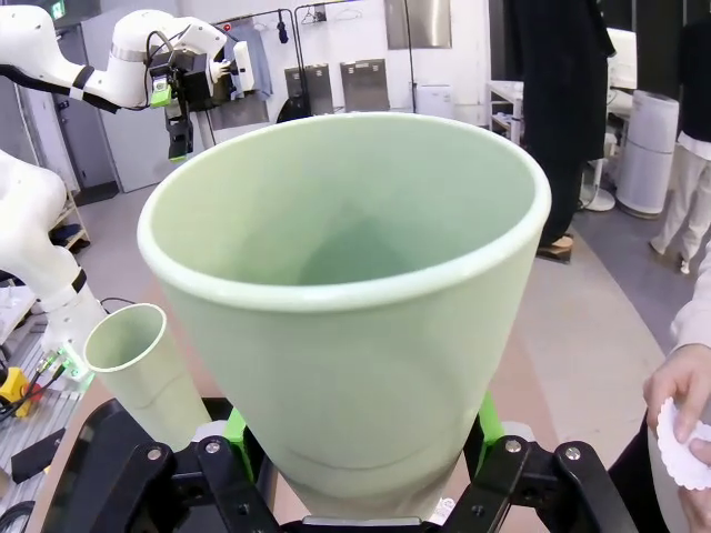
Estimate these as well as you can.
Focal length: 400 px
Query: Which is closer to where the photo was taken from, pixel (492, 494) or pixel (562, 193)?
Result: Between pixel (492, 494) and pixel (562, 193), the one more in the foreground is pixel (492, 494).
Query: Give me the range from the camera to pixel (177, 240). Report lengths in inches.
Result: Pixel (177, 240) lies at roughly 3.3 inches from the camera.
Query: the depth at pixel (86, 158)? Report lengths in inches.
Result: The camera depth at pixel (86, 158) is 148.8 inches.
Query: Is pixel (384, 23) nearer to the camera than pixel (256, 510), or the other way round?
Result: Of pixel (256, 510) and pixel (384, 23), the shallower in depth is pixel (256, 510).
Query: Has pixel (133, 490) got more than 2 inches of space between it and the camera?
Result: yep
